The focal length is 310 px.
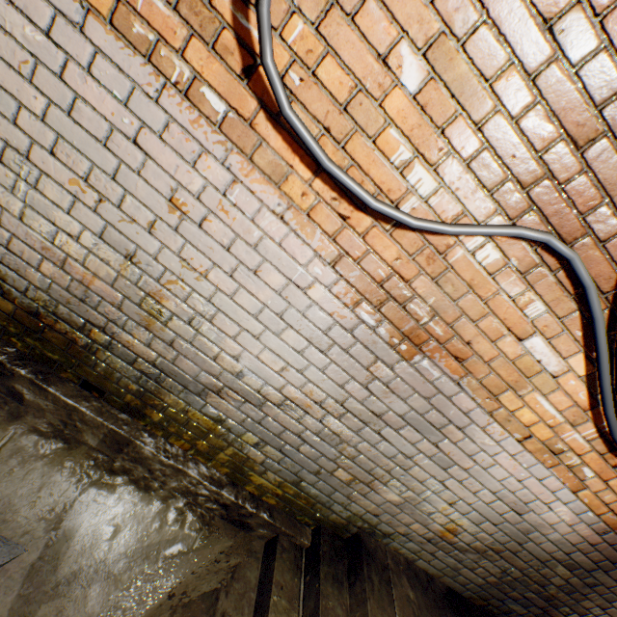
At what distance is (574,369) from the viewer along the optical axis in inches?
61.1

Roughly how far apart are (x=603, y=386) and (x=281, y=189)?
176 centimetres

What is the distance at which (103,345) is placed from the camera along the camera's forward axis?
1698 mm

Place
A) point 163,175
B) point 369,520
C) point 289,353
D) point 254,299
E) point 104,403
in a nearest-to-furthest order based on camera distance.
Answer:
point 163,175 < point 254,299 < point 289,353 < point 104,403 < point 369,520

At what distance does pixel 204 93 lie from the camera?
1.15 m

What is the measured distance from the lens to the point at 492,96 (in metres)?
1.05

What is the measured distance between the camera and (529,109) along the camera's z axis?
3.44 feet

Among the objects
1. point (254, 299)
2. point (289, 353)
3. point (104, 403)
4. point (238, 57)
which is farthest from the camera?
point (104, 403)

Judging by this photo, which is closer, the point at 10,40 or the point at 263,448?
the point at 10,40

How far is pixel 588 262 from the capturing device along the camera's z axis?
1283 mm

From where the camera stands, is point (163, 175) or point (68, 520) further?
point (68, 520)

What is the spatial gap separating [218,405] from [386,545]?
1.76 m

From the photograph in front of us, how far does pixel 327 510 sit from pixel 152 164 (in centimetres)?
239

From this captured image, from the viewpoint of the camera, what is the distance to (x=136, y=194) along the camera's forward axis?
133 cm

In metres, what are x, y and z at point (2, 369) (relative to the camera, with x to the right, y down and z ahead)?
(-1.66, 0.33, 1.67)

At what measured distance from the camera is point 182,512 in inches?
78.7

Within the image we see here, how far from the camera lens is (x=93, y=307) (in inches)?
62.8

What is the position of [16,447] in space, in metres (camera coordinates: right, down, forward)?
(-1.58, 0.76, 1.67)

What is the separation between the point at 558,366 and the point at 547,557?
1827 millimetres

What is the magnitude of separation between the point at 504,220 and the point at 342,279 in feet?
2.28

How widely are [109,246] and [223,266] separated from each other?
54cm

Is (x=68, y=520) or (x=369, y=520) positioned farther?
(x=369, y=520)

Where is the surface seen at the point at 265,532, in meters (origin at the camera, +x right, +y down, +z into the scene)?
(-0.31, 1.59, 2.19)
